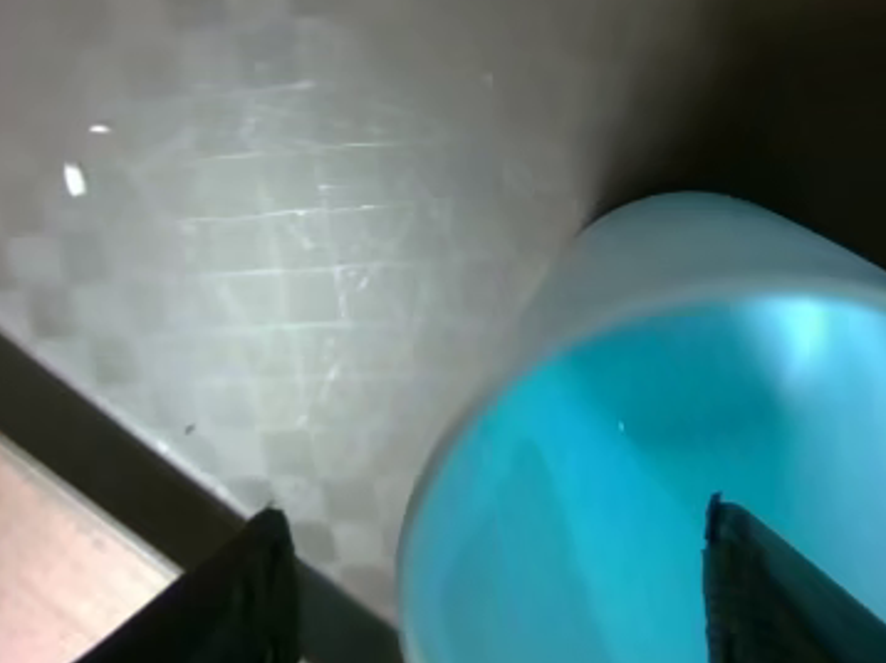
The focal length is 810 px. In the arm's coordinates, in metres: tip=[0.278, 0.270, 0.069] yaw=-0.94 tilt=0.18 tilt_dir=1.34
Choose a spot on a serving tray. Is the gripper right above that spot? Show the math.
Serving tray: pixel (196, 164)
Going straight down, the gripper lands at: (483, 577)
Error right in the image: about -0.069 m
Error up in the image: about 0.037 m
Image right, in the arm's axes = (cos(yaw), sin(yaw)) = (cos(-0.94), sin(-0.94)) = (0.590, -0.808)
Image up, in the arm's axes = (-sin(yaw), cos(yaw)) = (0.808, 0.590)
Move = error right * image right + error up * image up = -0.069 * (0.590, -0.808) + 0.037 * (0.808, 0.590) = (-0.011, 0.078) m
Goal = tip + move = (0.278, 0.270) + (-0.011, 0.078) = (0.267, 0.348) m
Length of the move = sqrt((-0.011)^2 + 0.078^2) = 0.079 m
Lined up (within 0.02 m)? 0.079 >= 0.02, so no
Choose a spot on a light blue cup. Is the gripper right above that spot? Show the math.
Light blue cup: pixel (788, 458)
Going straight down, the gripper lands at: (483, 577)
Error right in the image: about 0.051 m
Error up in the image: about -0.016 m (as if seen from straight overhead; perspective puts the point's pixel above the landing spot)
Image right, in the arm's axes = (cos(yaw), sin(yaw)) = (cos(-0.94), sin(-0.94)) = (0.590, -0.808)
Image up, in the arm's axes = (-sin(yaw), cos(yaw)) = (0.808, 0.590)
Move = error right * image right + error up * image up = 0.051 * (0.590, -0.808) + (-0.016) * (0.808, 0.590) = (0.017, -0.051) m
Goal = tip + move = (0.278, 0.270) + (0.017, -0.051) = (0.295, 0.219) m
Length of the move = sqrt(0.017^2 + (-0.051)^2) = 0.054 m
Lined up (within 0.02 m)? 0.054 >= 0.02, so no
